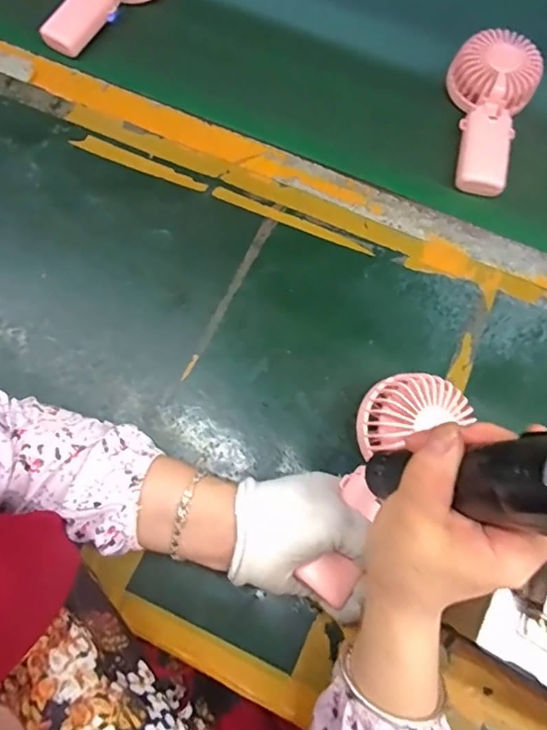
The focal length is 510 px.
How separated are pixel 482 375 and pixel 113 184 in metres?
0.392

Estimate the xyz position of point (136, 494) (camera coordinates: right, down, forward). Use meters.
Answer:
(-0.093, 0.086, 0.349)

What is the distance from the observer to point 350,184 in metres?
0.503

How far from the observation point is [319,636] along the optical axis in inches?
15.62

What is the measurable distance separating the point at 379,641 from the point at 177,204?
39.3 cm

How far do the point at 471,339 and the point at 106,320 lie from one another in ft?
1.075

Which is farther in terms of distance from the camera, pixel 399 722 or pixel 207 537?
pixel 207 537

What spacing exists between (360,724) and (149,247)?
392 millimetres

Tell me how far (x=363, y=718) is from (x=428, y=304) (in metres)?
0.314

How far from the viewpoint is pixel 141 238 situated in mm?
476

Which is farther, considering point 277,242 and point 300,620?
point 277,242

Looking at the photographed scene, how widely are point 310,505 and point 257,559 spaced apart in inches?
1.90

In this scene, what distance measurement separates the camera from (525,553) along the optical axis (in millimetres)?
243

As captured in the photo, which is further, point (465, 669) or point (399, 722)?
point (465, 669)

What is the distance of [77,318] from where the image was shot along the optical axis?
45.0 centimetres

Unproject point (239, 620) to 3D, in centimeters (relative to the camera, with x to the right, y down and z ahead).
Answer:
(-2.6, 19.1, 40.3)

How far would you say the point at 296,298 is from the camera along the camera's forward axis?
1.521 ft

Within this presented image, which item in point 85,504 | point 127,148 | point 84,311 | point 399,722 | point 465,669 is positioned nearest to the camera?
point 399,722

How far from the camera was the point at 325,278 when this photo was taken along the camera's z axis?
0.470 m

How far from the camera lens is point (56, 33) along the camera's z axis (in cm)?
51.7

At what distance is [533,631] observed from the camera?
327 mm

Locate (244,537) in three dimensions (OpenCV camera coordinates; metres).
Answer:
(-0.019, 0.110, 0.339)

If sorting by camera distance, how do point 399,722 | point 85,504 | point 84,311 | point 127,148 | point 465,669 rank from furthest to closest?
1. point 127,148
2. point 84,311
3. point 465,669
4. point 85,504
5. point 399,722
